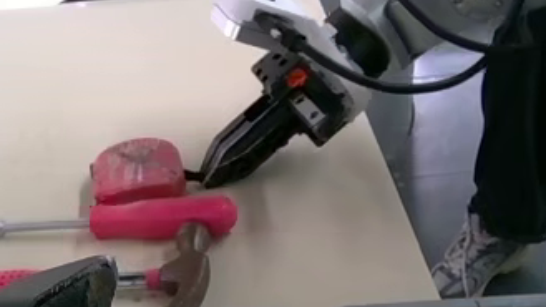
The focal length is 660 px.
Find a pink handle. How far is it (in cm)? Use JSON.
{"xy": [160, 221], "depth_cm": 37.6}
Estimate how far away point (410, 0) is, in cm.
36.5
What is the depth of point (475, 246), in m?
1.269
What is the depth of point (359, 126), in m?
0.455
